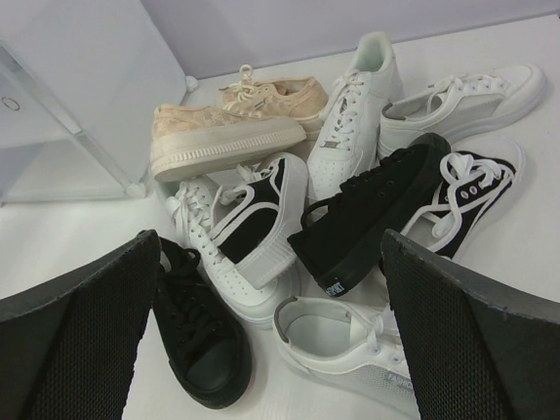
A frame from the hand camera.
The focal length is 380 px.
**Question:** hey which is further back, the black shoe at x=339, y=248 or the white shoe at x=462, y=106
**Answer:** the white shoe

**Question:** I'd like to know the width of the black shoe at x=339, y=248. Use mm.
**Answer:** 73 mm

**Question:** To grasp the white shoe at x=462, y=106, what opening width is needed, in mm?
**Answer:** 84 mm

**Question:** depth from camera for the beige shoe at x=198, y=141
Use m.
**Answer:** 0.452 m

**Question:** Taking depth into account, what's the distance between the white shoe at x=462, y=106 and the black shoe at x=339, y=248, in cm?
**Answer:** 26.8 cm

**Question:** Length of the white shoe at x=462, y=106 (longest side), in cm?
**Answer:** 22.6 cm

